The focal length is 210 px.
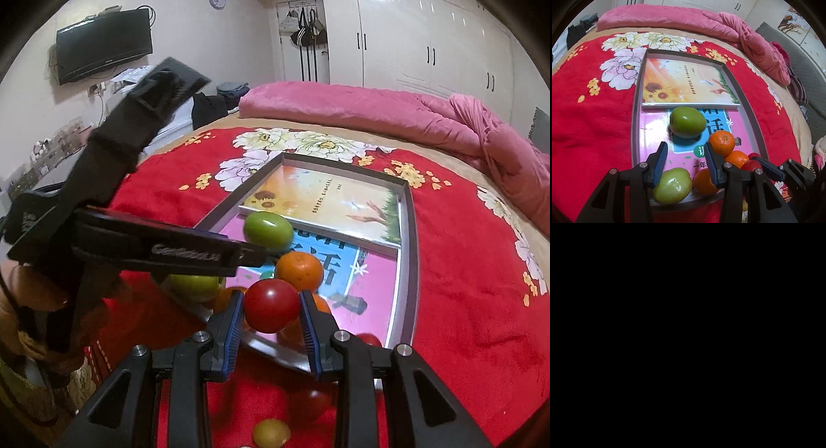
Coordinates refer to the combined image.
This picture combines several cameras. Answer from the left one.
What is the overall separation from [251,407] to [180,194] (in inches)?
12.23

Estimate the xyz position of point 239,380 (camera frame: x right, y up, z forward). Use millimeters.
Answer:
(-26, -110, 138)

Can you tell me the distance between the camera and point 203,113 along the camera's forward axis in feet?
4.400

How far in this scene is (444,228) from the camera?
22.4cm

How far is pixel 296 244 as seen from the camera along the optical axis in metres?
0.232

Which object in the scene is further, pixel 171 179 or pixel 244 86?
pixel 244 86

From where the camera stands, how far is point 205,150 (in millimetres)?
455

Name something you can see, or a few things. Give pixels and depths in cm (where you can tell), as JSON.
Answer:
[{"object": "small yellow-green fruit", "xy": [271, 432]}, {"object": "green fruit", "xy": [268, 231], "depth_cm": 20.5}, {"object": "red tomato", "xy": [271, 305], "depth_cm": 10.3}]

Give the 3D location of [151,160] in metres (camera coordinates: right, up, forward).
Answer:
(-0.306, 0.204, 0.443)

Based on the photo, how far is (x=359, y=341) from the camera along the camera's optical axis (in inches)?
2.83

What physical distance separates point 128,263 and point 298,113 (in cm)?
72.5

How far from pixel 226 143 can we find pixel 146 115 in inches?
17.37

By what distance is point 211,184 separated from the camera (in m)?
0.332

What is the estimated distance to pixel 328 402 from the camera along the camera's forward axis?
11.3 cm

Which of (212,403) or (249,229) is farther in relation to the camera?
(249,229)

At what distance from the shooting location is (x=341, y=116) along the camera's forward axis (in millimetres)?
563

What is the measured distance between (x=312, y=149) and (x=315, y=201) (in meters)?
0.206
